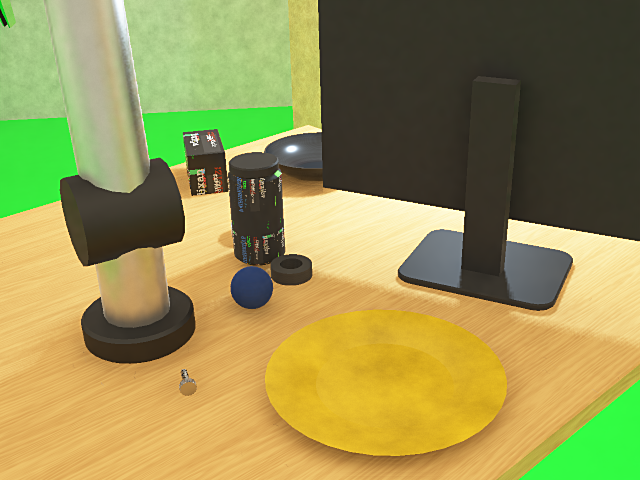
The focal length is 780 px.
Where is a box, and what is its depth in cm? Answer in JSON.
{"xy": [205, 162], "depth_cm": 137.1}
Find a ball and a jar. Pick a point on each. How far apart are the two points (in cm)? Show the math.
Ball: pixel (251, 287), depth: about 101.1 cm
Jar: pixel (256, 207), depth: about 110.5 cm
Offset across the image: about 10.7 cm
Depth offset = 110.5 - 101.1 = 9.4 cm
Straight-line distance = sqrt(offset across the image^2 + depth offset^2) = sqrt(10.7^2 + 9.4^2) = 14.2 cm
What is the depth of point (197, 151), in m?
1.377
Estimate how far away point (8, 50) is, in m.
4.101
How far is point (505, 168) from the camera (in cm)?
101.5
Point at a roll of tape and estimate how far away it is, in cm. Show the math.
Position in the image: (291, 269)
Edges: (271, 270), (311, 270)
Apparent span = 311 - 271 = 40 px
Actual span: about 5.6 cm
Depth = focal length * actual span / apparent span = 780 * 5.6 / 40 = 109.2 cm
